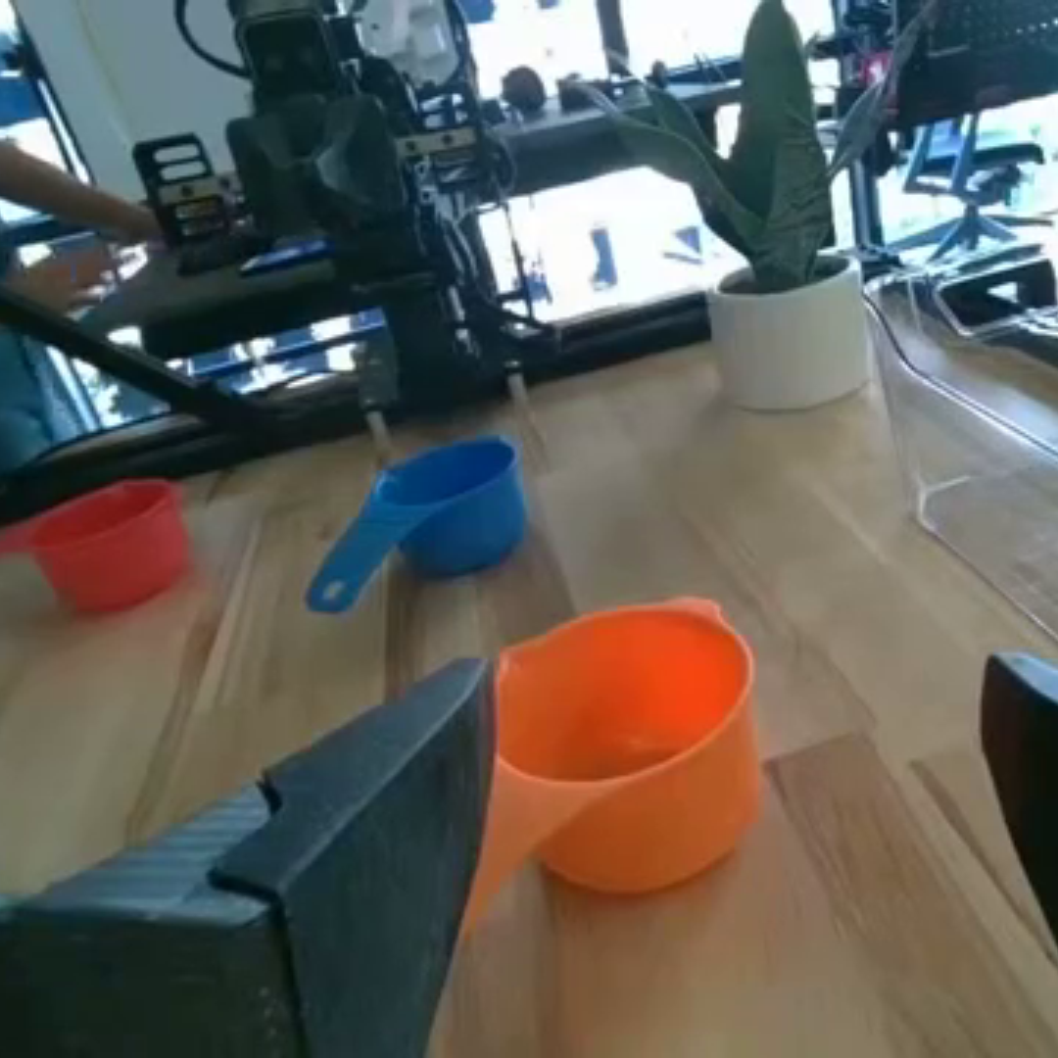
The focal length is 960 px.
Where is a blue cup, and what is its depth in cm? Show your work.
Position in the image: (442, 512)
Endpoints: (332, 547), (520, 490)
Size in the image = sqrt((520 - 332)^2 + (547 - 490)^2) = 196 px
Physical size ≈ 9.6 cm
Depth = focal length * physical size / size in the image = 960 * 9.6 / 196 = 47.0 cm
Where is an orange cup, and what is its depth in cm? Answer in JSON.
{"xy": [650, 809], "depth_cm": 26.0}
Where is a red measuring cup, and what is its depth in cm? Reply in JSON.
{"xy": [107, 545], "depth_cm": 50.9}
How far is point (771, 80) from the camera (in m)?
0.558
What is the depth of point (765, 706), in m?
0.353
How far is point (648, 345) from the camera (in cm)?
75.8
